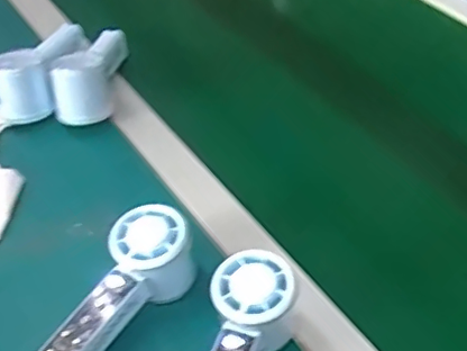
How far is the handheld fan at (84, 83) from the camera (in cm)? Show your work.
Opposite edges: (103, 31), (103, 121)
Actual size ≈ 9.7 cm
Size in pixels = 121 − 31 = 90 px
Focal length ≈ 640 px
Depth = focal length × actual size ÷ size in pixels = 640 × 9.7 ÷ 90 = 69.0 cm
